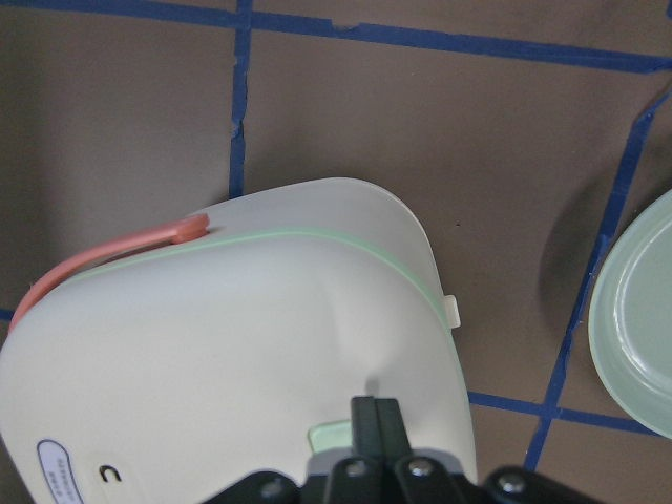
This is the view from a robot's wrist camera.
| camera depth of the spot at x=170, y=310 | 161 millimeters |
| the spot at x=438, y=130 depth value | 301 millimeters |
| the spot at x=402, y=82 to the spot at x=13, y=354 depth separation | 123 millimeters |
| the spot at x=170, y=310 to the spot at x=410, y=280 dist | 82 millimeters |
